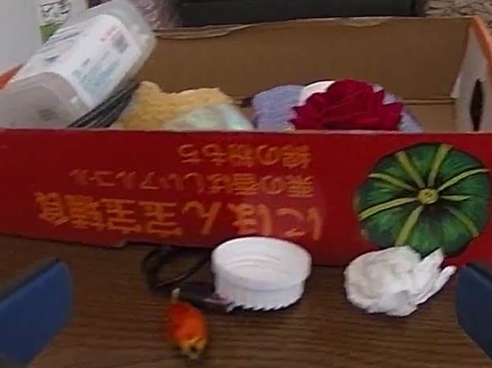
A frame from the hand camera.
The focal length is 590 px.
**Question:** Someone behind the camera is looking at the white tissue. Which way should they turn their head to see the round white bottle cap at (262, 273), right or left?
(A) right
(B) left
**Answer:** (B)

**Question:** Reading the scene right to left like a line of text, which comes first, the round white bottle cap at (262, 273) or the white tissue?
(A) the white tissue
(B) the round white bottle cap
**Answer:** (A)

